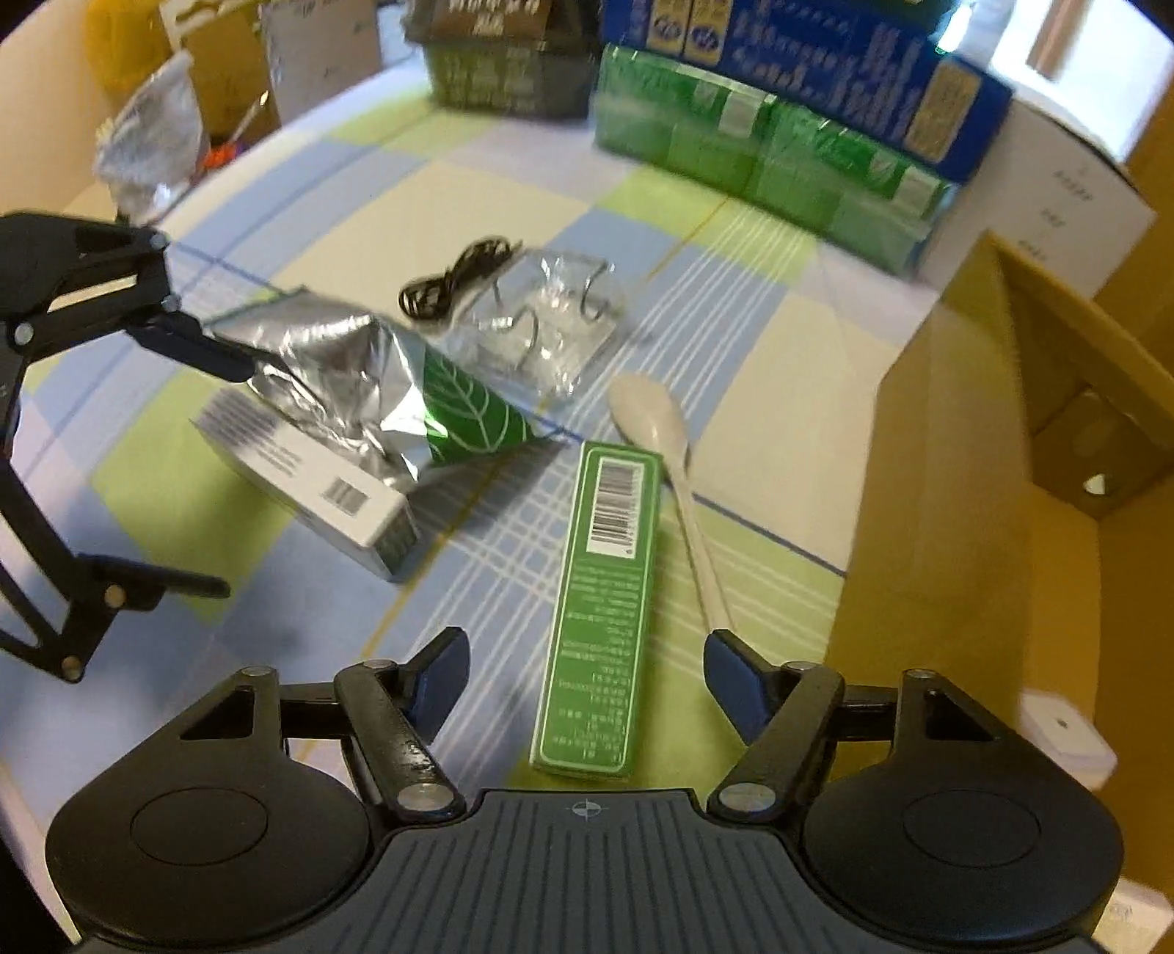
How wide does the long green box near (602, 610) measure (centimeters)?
Approx. 2.9 centimeters

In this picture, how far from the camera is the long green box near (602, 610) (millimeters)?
Approx. 169 millimeters

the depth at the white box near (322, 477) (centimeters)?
Approx. 20.1 centimeters

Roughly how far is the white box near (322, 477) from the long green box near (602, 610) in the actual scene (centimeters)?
Approx. 12.2 centimeters

